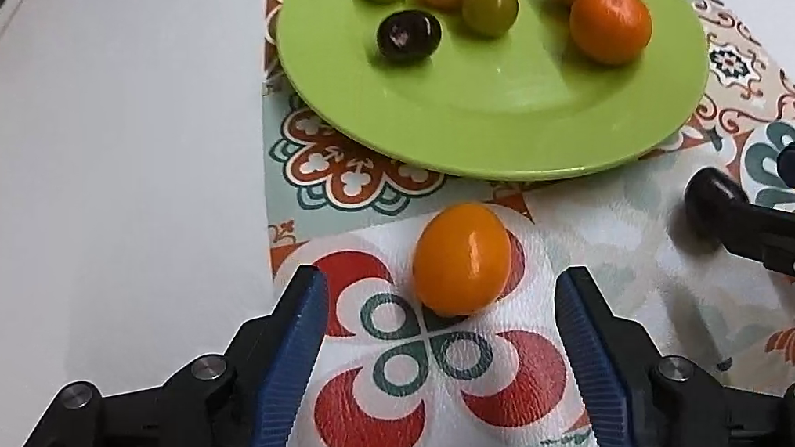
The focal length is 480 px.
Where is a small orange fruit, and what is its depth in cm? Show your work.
Position in the image: (462, 258)
Edges: (461, 203), (461, 315)
Size in pixels = 315 - 203 = 112 px
Actual size: about 3.5 cm
Distance = focal length * actual size / size in pixels = 480 * 3.5 / 112 = 15.0 cm
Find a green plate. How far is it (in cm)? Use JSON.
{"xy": [518, 106], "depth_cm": 20.5}
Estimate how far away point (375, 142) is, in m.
0.174
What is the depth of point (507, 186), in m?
0.188
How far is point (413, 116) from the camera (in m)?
0.191
